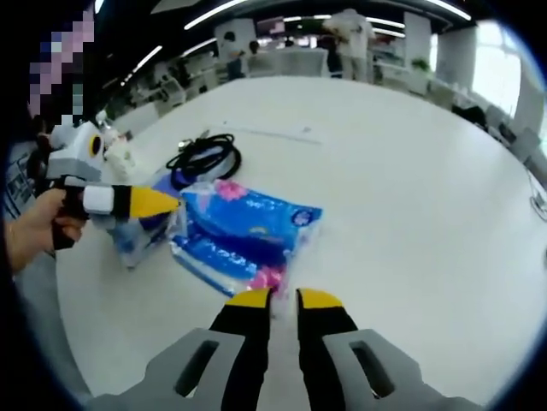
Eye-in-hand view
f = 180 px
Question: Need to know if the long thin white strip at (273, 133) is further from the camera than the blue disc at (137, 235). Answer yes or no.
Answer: Yes.

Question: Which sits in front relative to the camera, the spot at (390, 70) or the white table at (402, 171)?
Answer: The white table at (402, 171).

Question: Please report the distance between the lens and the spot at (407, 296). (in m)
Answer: 0.114 m.

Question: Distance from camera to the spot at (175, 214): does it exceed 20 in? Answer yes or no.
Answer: No.

